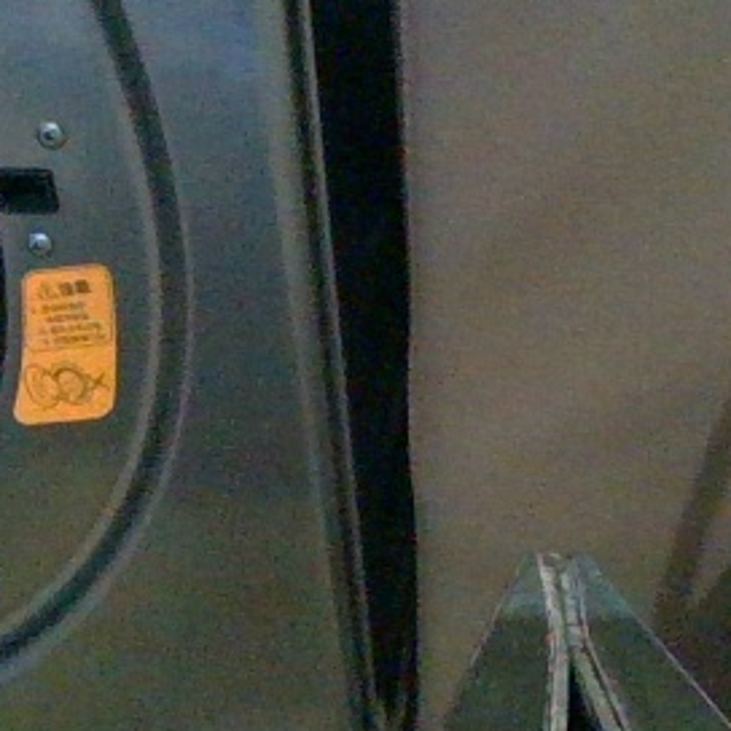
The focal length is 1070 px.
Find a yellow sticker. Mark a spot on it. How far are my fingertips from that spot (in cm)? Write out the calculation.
Where the fingertips would meet: pixel (523, 578), depth ~ 10.0 cm
Yellow sticker: pixel (65, 353), depth ~ 37.0 cm
Forward = object depth - fingertip depth = 37.0 - 10.0 = 27.0 cm
Right of the fingertips ~ -13.7 cm
Down from the fingertips ~ -1.7 cm
Distance = sqrt(forward**2 + right**2 + down**2) = sqrt(27.0**2 + (-13.7)**2 + (-1.7)**2) = 30.3 cm
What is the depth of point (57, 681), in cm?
44.9
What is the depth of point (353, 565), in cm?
43.1
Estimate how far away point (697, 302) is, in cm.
36.4
